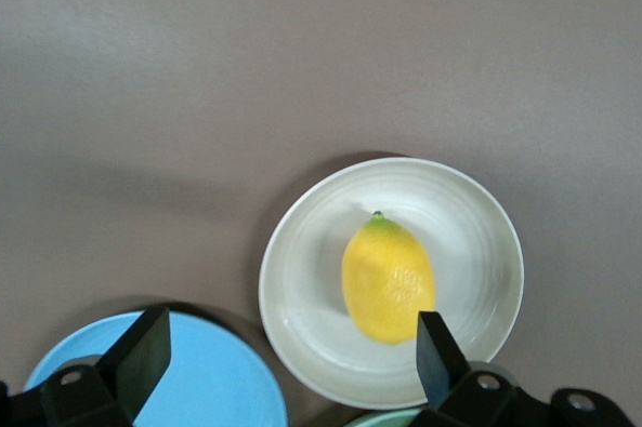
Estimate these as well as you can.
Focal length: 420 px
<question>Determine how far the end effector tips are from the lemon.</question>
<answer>12.1 cm</answer>
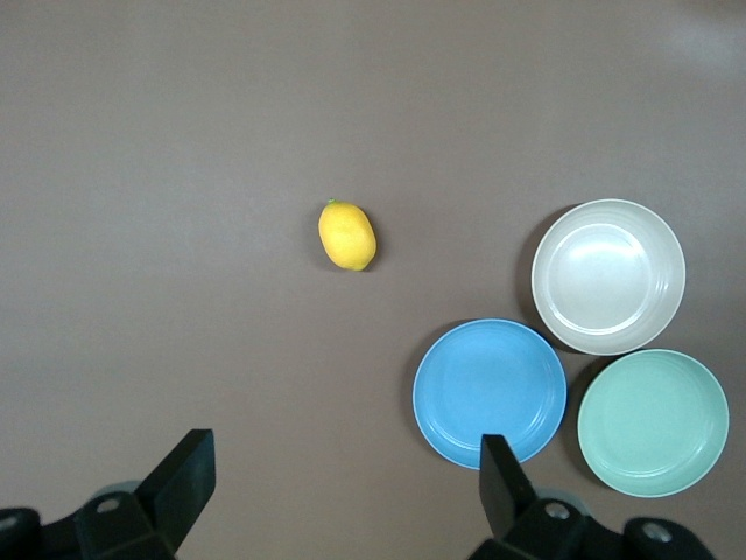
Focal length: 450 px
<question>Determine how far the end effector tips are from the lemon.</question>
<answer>38.1 cm</answer>
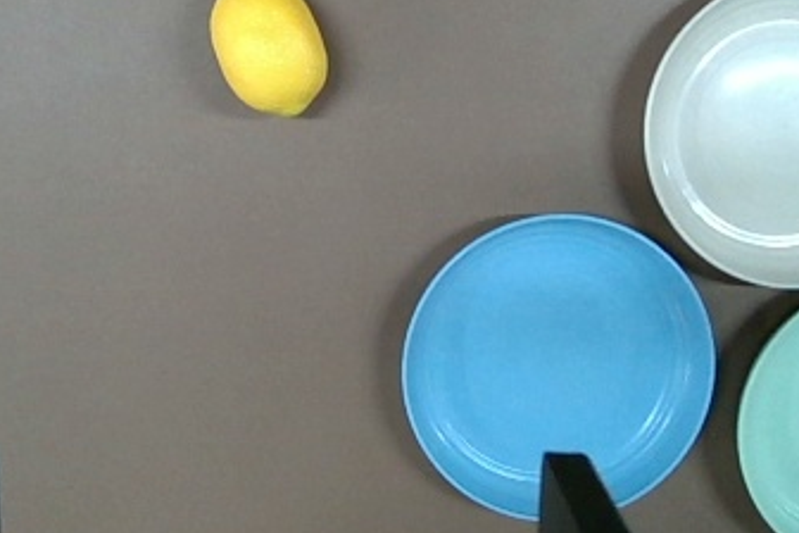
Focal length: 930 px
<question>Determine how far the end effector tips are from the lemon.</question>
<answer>38.2 cm</answer>
